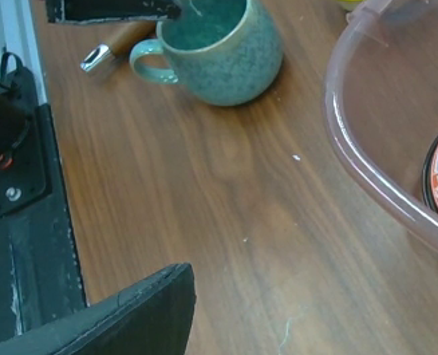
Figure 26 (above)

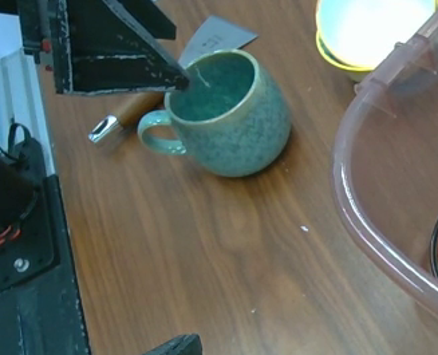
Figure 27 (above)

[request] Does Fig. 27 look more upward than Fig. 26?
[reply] yes
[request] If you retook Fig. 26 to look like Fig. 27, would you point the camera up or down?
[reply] up
